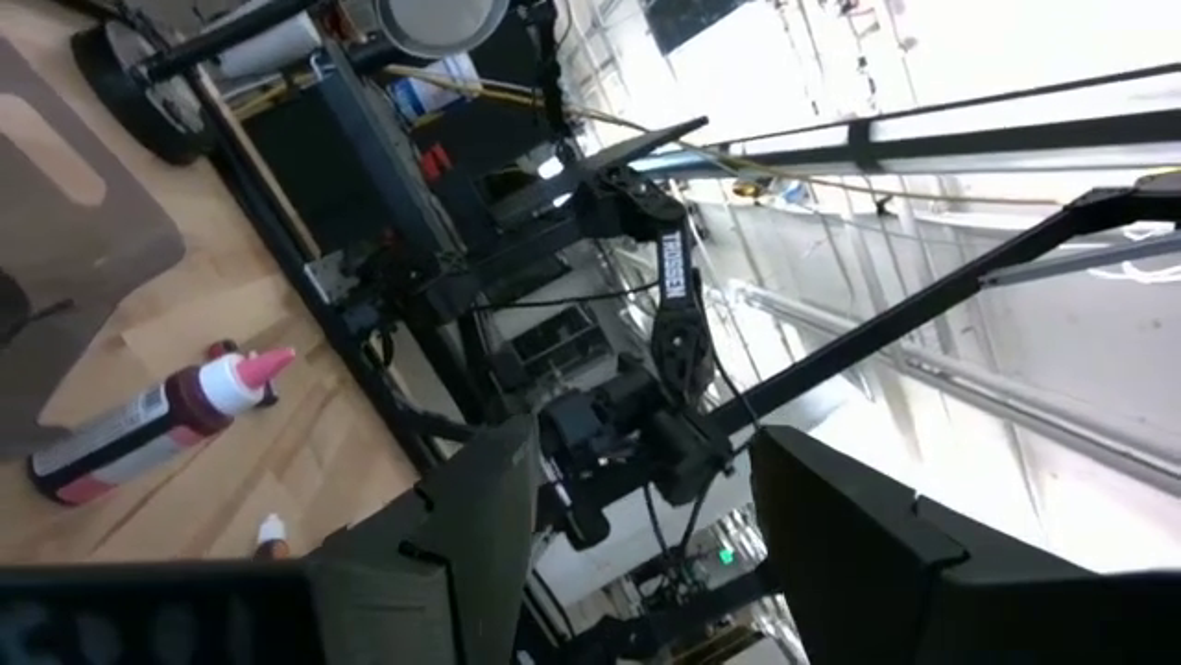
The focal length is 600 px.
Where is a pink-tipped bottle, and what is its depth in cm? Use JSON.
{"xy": [187, 409], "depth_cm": 27.8}
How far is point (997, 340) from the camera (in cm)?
346.8
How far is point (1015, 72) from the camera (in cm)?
250.9
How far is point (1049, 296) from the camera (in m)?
3.062
